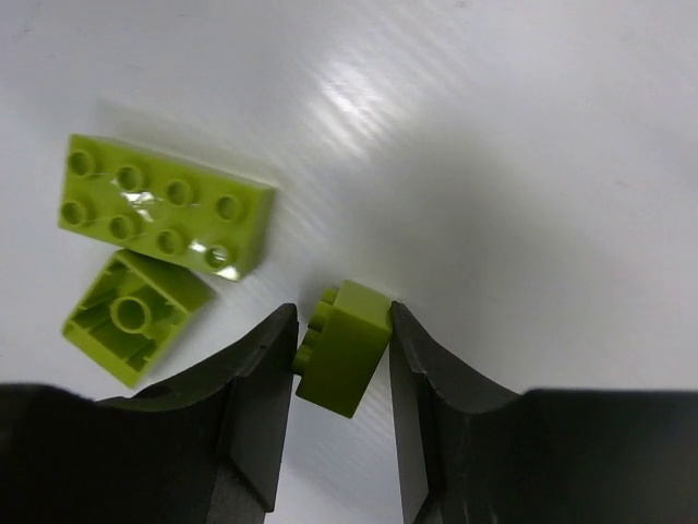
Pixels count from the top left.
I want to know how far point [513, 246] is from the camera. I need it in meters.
approx. 0.149 meters
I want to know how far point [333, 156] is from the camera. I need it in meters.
approx. 0.147 meters
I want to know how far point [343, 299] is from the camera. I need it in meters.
approx. 0.134 meters
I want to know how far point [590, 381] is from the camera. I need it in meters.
approx. 0.158 meters
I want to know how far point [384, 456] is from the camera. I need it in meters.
approx. 0.170 meters
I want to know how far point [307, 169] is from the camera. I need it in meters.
approx. 0.149 meters
